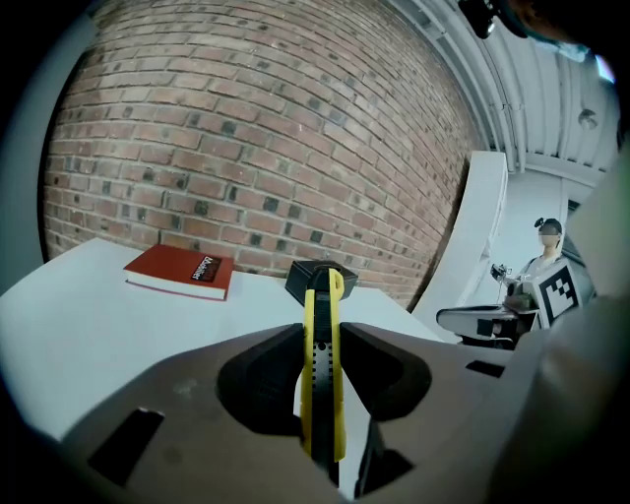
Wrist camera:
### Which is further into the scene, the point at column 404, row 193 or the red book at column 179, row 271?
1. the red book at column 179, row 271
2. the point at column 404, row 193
2. the point at column 404, row 193

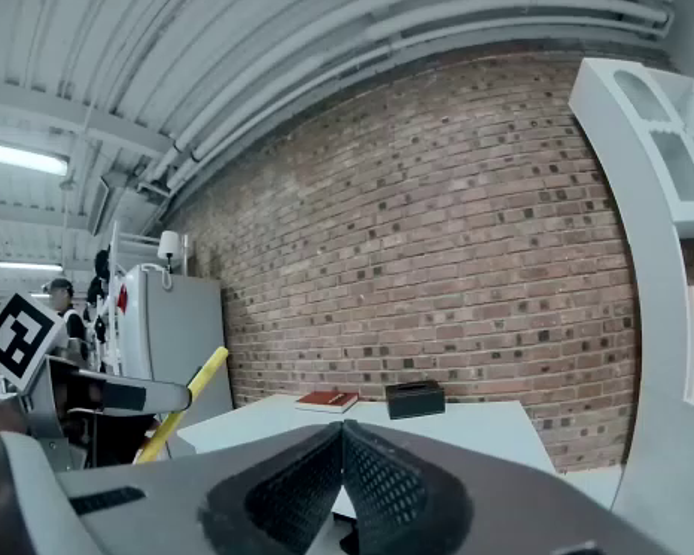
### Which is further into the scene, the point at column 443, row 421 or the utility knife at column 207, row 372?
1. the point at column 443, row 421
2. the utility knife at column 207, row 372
1. the point at column 443, row 421

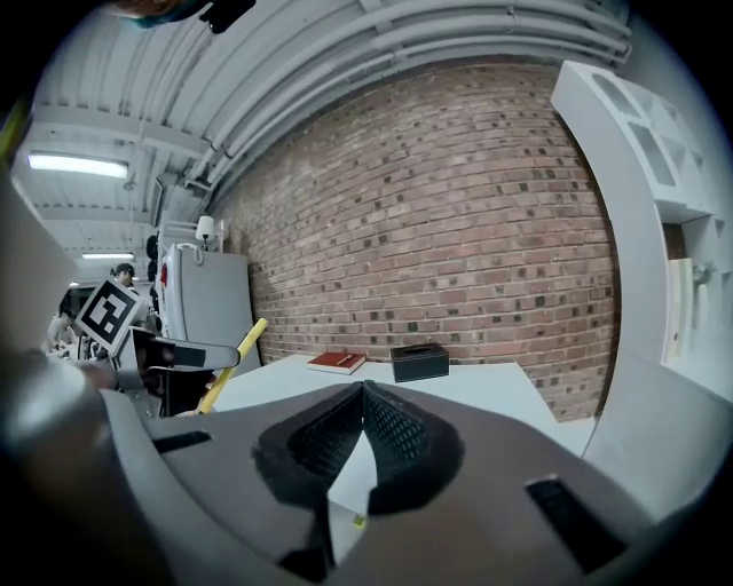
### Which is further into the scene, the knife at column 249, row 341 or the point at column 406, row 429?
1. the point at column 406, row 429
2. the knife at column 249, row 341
2. the knife at column 249, row 341

